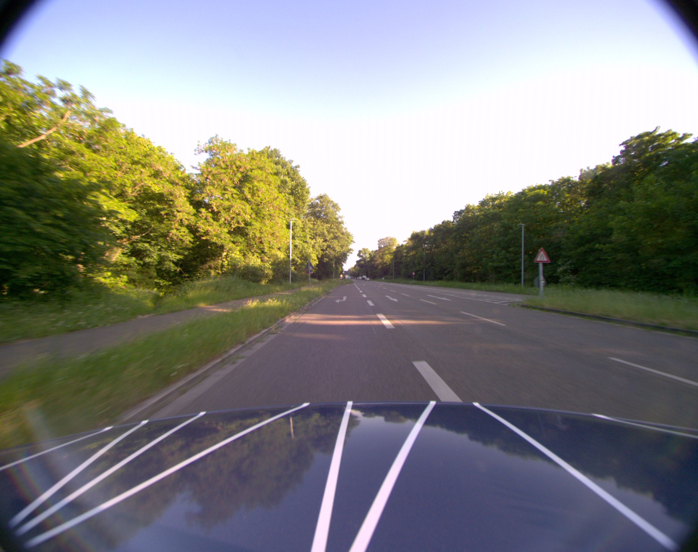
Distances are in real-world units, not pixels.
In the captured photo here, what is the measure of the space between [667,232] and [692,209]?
6.71 ft

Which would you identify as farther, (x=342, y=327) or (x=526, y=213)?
(x=526, y=213)

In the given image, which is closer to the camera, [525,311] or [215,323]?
[215,323]

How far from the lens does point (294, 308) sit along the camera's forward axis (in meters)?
10.5

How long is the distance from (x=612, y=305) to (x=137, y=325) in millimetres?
15952

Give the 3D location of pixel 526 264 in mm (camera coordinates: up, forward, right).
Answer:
(1887, 31756, 22867)

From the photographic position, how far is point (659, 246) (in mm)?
18167

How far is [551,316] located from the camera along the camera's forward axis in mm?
9908

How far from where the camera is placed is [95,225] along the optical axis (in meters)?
7.42

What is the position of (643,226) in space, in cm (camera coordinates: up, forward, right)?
(405, 1910, 2286)

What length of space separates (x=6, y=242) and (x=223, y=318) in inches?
201

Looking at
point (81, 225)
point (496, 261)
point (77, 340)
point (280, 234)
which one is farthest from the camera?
point (496, 261)

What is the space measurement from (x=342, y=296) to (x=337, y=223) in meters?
32.2

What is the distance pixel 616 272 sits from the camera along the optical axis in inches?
867

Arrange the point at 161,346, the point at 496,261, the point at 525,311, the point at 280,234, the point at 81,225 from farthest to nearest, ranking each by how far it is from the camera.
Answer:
the point at 496,261 > the point at 280,234 > the point at 525,311 > the point at 81,225 > the point at 161,346

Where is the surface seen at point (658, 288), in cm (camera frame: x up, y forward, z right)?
(-73, 1888, 2374)

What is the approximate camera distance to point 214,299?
45.2 feet

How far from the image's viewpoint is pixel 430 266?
65039 millimetres

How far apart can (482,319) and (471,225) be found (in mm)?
46309

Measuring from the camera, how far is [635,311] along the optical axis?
8286 millimetres

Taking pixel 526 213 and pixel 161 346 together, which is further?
pixel 526 213

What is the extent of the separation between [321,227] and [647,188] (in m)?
40.0

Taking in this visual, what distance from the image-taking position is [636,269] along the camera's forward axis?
65.5ft
